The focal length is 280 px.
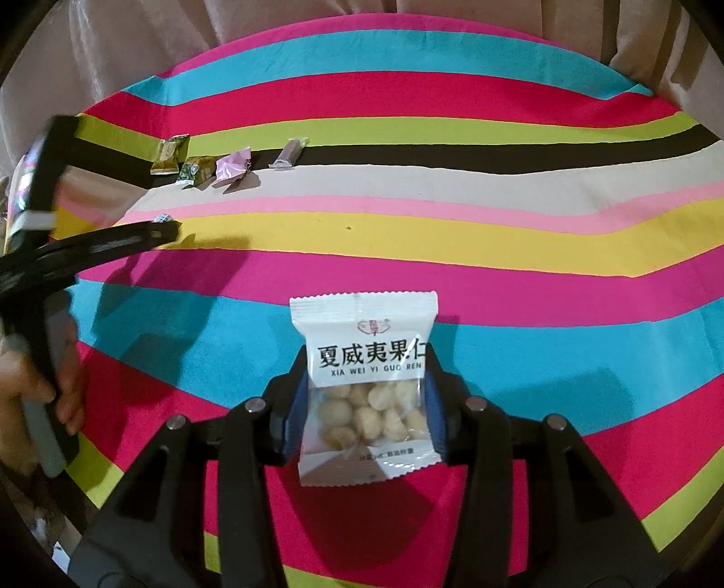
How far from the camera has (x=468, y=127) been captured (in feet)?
0.78

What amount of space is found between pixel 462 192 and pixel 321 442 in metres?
0.20

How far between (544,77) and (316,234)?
0.31 metres

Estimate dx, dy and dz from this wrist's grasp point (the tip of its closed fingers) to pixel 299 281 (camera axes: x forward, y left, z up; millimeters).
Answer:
(35, 41, 38)

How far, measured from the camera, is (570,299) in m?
0.13

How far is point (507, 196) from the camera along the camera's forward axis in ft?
0.64

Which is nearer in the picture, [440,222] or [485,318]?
[485,318]

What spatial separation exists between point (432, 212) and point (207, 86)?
0.37m

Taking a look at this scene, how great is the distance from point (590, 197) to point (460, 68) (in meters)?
0.19

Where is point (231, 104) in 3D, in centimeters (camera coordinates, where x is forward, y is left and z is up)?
(28.1, 17.8, 23.9)

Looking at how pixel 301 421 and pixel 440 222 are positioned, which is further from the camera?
pixel 440 222

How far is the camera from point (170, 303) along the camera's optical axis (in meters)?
0.16

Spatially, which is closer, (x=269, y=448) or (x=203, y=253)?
(x=269, y=448)

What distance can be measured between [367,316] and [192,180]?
283 mm

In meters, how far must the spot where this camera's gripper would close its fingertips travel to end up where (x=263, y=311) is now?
0.07

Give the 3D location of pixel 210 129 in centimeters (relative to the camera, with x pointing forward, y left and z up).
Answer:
(29.5, 21.3, 21.1)

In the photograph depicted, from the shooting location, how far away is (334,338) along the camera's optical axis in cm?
10.8

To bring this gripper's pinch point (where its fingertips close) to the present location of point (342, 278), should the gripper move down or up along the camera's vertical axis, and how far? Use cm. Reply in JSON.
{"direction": "up", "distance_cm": 3.9}

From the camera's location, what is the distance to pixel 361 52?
237mm

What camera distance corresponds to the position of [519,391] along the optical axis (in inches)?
4.35

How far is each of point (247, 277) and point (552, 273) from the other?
7.80 inches

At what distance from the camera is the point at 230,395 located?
0.397 feet

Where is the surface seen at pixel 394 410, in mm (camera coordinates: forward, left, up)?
(103, -12, -51)

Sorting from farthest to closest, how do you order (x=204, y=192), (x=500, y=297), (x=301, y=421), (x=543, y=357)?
(x=204, y=192), (x=500, y=297), (x=543, y=357), (x=301, y=421)

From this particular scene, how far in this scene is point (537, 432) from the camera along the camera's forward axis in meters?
0.07

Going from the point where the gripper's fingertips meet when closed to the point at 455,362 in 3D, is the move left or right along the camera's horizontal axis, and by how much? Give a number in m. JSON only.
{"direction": "right", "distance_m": 0.042}

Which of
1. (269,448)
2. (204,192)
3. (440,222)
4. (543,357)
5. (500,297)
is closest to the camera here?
(269,448)
